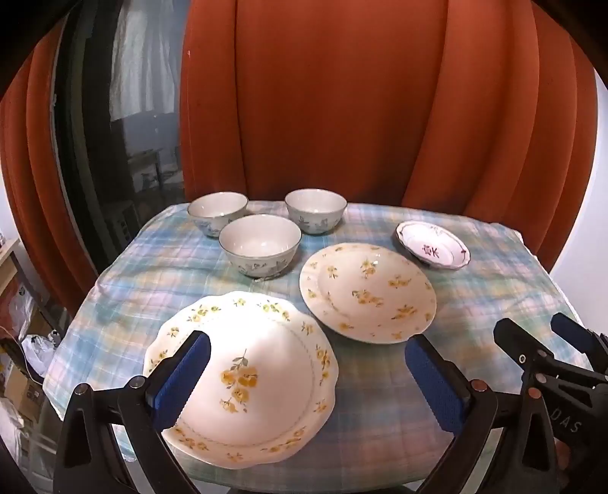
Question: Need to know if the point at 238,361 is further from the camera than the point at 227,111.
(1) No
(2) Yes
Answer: 1

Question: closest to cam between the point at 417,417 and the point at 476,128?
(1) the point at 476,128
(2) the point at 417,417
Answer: 2

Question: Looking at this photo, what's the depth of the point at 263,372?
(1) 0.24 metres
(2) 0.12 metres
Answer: 1

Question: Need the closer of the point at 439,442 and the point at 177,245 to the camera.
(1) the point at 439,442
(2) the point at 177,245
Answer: 1

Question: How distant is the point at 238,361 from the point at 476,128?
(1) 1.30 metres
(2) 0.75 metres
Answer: 2

